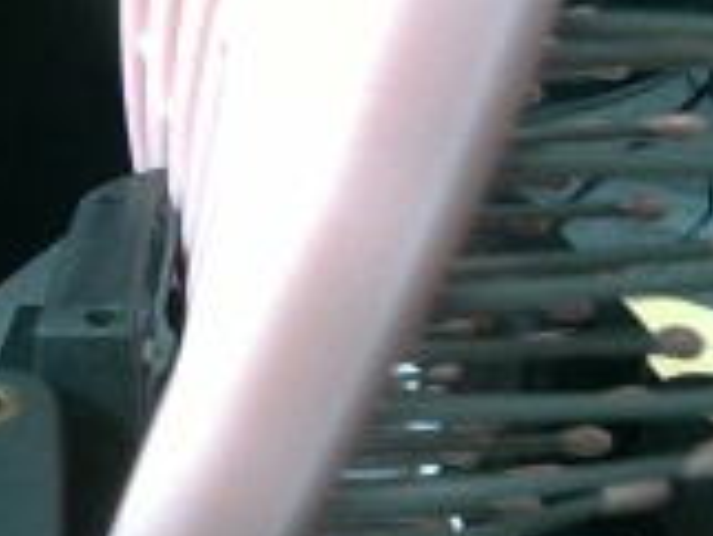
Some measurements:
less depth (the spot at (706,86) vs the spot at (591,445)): The spot at (591,445).
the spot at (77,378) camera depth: 7.5 cm.
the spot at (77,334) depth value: 7.6 cm.
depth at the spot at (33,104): 120.0 cm.
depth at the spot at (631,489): 7.1 cm.
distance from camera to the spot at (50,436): 6.6 cm.
